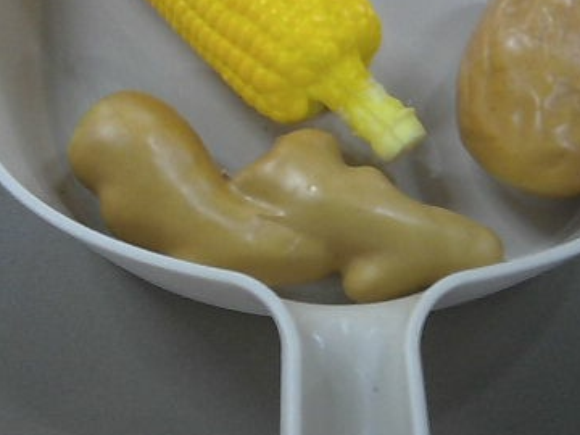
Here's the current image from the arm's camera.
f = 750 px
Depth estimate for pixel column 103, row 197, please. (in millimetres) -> about 223 mm
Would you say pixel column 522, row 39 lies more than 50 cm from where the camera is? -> nope
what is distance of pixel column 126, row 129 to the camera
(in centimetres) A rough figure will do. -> about 22 cm
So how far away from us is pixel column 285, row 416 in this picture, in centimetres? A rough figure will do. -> about 16 cm
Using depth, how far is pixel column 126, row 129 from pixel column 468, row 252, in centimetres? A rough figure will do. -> about 11 cm
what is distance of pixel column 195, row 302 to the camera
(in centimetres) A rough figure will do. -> about 24 cm
